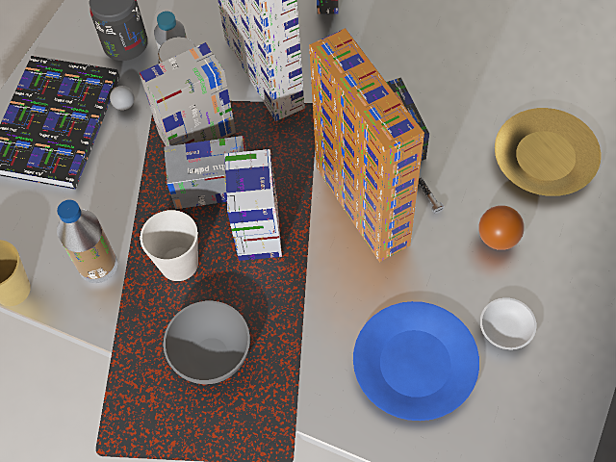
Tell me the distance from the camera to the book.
Approximately 154 cm.
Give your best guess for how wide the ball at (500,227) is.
roughly 6 cm
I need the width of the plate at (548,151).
It measures about 16 cm.
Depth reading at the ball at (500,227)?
About 137 cm.
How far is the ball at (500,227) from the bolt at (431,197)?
Around 13 cm.
